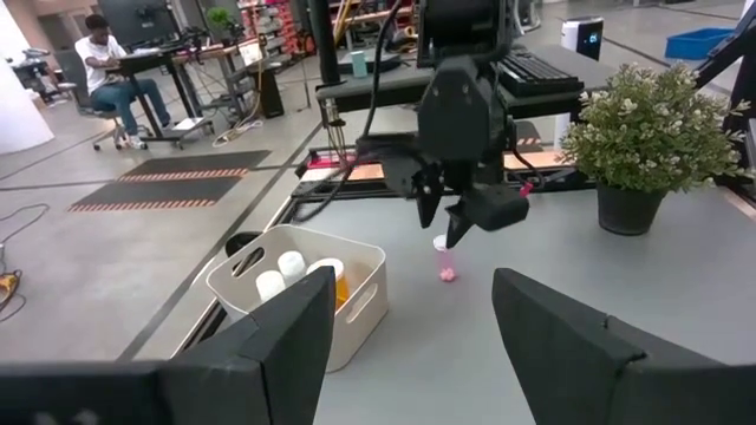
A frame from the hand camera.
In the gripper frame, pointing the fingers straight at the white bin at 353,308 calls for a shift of 2 inches to the left and 7 inches down.
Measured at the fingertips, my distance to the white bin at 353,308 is 12 inches.
